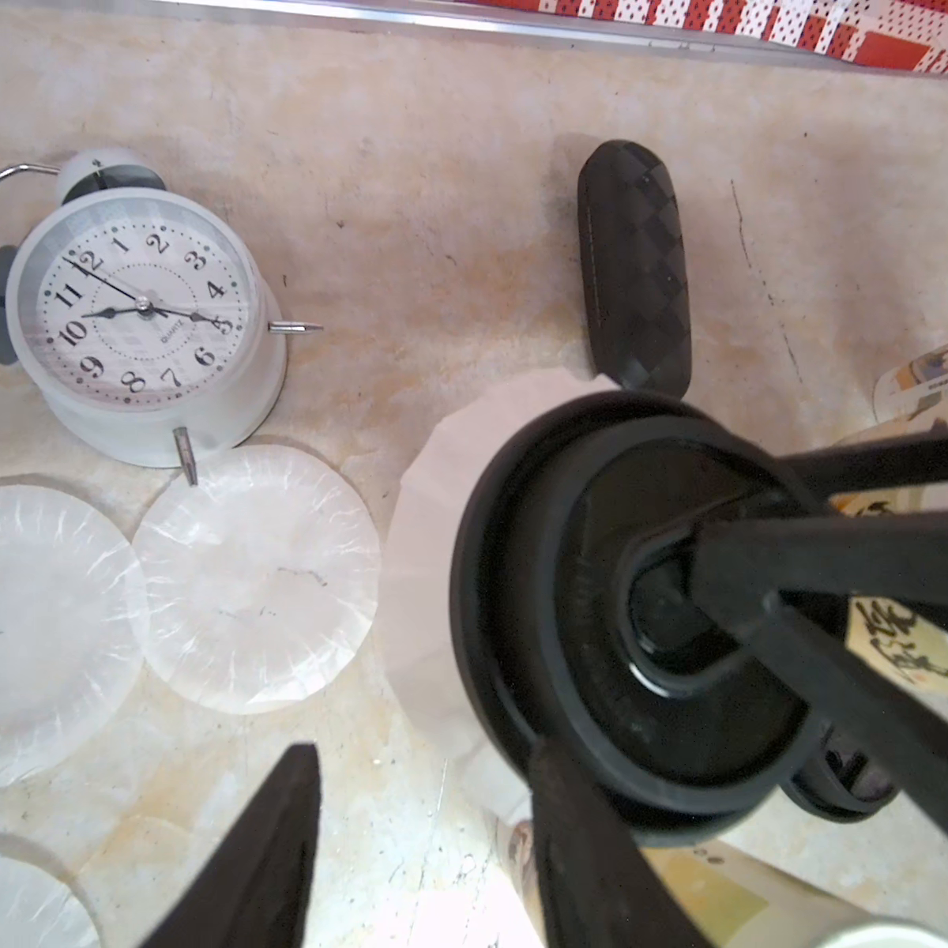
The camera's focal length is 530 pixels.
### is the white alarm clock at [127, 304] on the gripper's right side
No

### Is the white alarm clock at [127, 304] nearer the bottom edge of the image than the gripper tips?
No.

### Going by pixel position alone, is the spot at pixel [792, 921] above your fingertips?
No.

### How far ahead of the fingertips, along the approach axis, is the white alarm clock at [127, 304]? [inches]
The white alarm clock at [127, 304]: 7.1 in.

